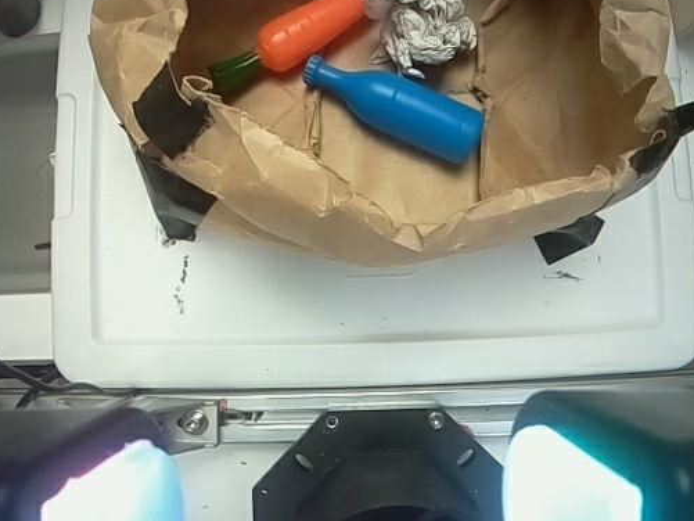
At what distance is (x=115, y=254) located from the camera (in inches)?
10.99

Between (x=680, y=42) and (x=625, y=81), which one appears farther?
(x=680, y=42)

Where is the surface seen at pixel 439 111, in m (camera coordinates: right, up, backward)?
(0.053, 0.085, -0.265)

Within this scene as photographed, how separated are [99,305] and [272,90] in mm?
174

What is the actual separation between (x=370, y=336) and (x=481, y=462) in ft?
0.304

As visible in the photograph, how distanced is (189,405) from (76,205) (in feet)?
0.476

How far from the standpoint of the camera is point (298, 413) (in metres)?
0.273

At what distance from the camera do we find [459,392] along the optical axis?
273 millimetres

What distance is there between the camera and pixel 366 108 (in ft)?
0.892

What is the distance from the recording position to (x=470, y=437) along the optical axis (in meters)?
0.252

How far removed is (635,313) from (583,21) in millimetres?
184

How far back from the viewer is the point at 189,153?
17.3cm

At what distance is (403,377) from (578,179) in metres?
0.159

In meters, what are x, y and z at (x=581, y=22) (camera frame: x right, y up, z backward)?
(0.145, 0.147, -0.280)

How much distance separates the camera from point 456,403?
272 millimetres

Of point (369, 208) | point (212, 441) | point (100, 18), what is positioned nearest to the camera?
point (369, 208)

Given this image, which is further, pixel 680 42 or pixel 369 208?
pixel 680 42

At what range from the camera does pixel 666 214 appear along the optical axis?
29.4cm

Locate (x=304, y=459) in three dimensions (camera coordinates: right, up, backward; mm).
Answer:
(-23, -109, -246)

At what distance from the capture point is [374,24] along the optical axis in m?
0.296

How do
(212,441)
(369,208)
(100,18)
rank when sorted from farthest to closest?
(212,441) > (100,18) > (369,208)

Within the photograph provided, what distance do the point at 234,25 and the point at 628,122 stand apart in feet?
0.778

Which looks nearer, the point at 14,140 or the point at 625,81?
the point at 625,81
